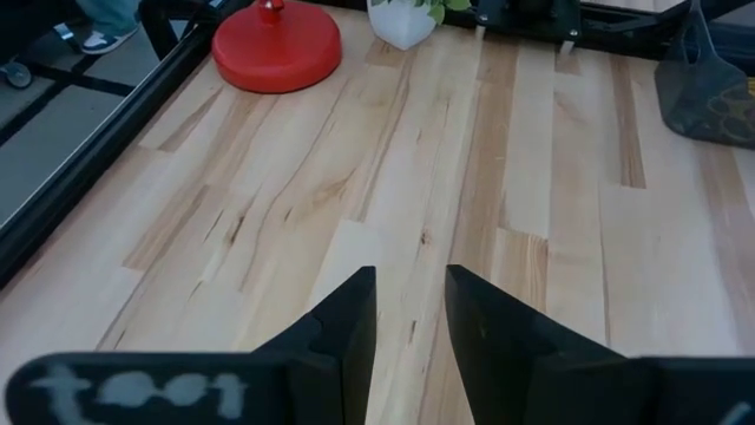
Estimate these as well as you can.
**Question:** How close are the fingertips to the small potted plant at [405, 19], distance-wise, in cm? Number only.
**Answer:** 39.0

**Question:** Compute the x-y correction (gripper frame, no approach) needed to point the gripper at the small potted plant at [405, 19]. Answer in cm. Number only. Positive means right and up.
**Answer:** [1.6, 11.6]

